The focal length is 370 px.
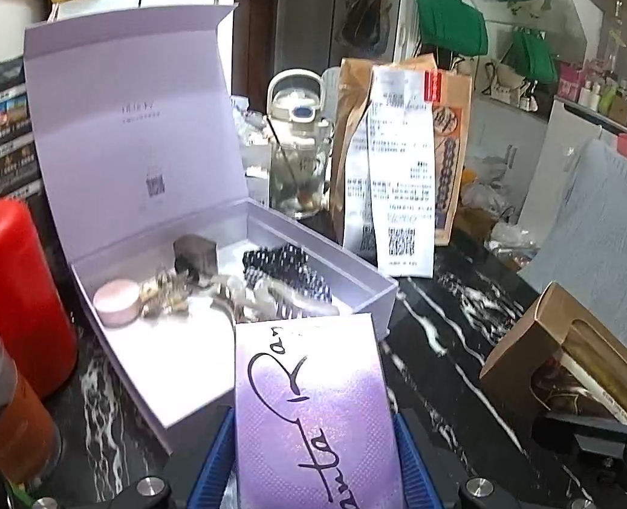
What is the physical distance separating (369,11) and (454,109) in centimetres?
204.2

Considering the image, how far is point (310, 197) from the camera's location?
0.537 meters

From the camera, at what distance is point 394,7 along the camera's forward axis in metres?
1.788

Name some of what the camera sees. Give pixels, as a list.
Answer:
- open lilac box [192,394]

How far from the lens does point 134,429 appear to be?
9.05 inches

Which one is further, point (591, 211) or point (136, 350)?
point (591, 211)

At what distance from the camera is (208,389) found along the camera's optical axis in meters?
0.268

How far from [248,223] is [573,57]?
2.753 m

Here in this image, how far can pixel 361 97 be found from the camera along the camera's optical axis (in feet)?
1.301

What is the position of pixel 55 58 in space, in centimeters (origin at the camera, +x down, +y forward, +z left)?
(-20.8, 26.4, 24.8)

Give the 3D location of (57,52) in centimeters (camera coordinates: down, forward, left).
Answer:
(-21.6, 26.3, 24.7)

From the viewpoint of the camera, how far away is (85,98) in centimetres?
29.5

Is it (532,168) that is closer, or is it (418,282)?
(418,282)

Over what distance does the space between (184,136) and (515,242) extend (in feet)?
5.297

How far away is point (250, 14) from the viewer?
3209mm

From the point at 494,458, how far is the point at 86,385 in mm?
340

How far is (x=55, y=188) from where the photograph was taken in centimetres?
28.7

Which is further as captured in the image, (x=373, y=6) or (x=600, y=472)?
(x=373, y=6)
